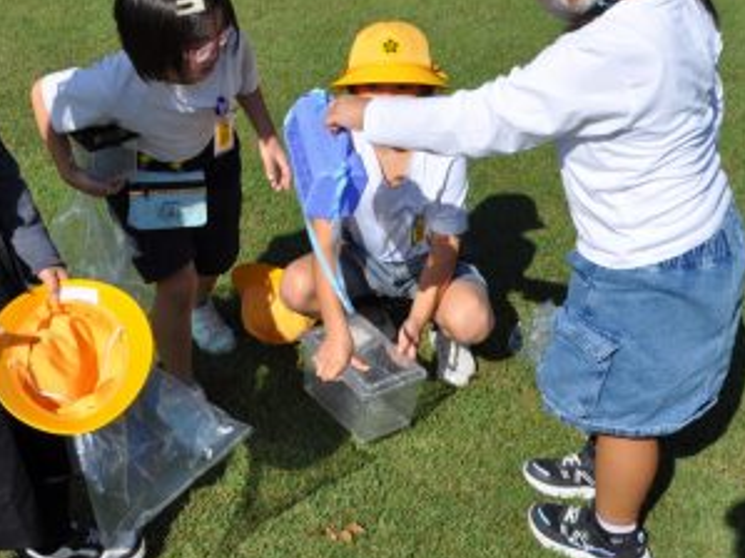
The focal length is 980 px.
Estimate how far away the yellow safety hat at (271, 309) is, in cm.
316.6
